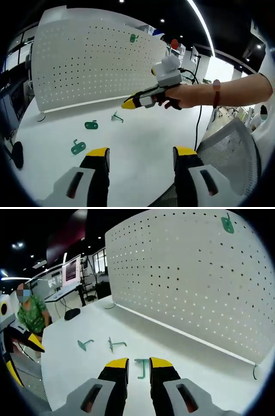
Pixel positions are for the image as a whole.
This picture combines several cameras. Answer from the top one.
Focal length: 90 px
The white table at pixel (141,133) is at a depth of 28.5 centimeters.
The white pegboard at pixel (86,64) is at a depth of 28.4 centimeters.
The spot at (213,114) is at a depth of 88.2 centimeters.
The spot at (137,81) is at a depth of 49.5 centimeters.
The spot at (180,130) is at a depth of 33.0 centimeters.
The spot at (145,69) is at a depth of 49.2 centimeters.
